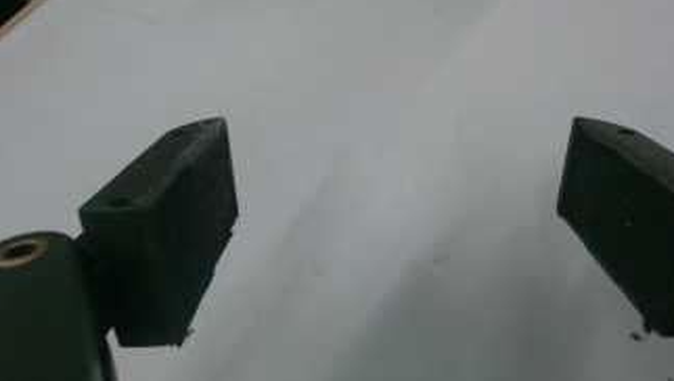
Can you tell if point (354, 227) is more than 8 centimetres away from the camera? (Y/N) -> Y
Please compare point (266, 269) and point (195, 283) and say which is nearer to the camera. -> point (195, 283)
I'd like to know which is nearer the camera: point (9, 95) or point (526, 114). -> point (526, 114)
How far into the scene is point (28, 130), counting from the camera? No need to be exact. Don't use digits. -> twenty-six centimetres
i need the depth for point (174, 109)
No need to be exact. Don't use digits. -> twenty-one centimetres
Give me the direct distance from point (266, 269) to point (354, 227). No need to be exact. Don't use digits. -> three centimetres
